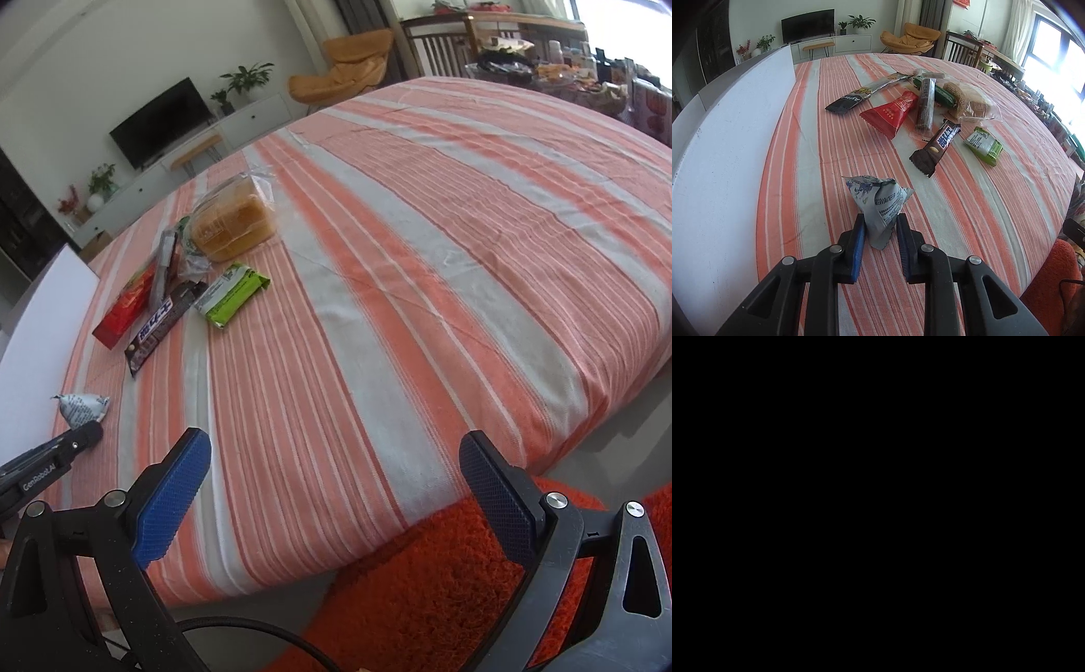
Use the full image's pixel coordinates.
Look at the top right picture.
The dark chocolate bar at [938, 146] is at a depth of 6 in.
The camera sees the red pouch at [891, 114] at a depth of 7 in.
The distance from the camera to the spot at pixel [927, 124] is 7 in.
